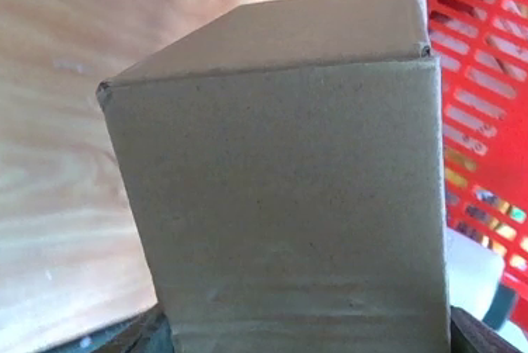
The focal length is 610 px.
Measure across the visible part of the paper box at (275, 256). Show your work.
Physical span ≈ 5.6 cm
Edge pixels: (152, 271), (441, 237)
Span in the image = √((441 − 152)² + (271 − 237)²) = 291 px
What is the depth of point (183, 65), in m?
0.105
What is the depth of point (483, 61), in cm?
47.9
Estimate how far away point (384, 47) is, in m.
0.098
